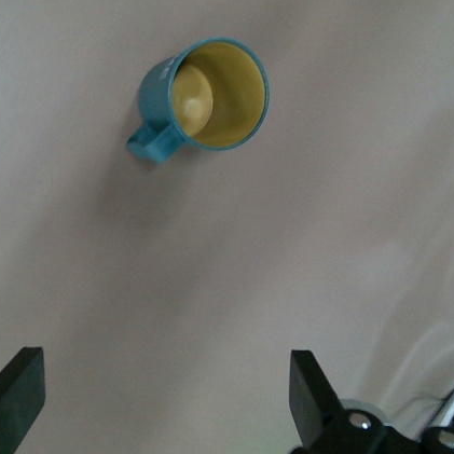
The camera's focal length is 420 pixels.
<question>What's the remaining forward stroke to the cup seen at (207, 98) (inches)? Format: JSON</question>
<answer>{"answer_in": 10.0}</answer>
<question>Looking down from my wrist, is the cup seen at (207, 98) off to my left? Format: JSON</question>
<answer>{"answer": false}</answer>
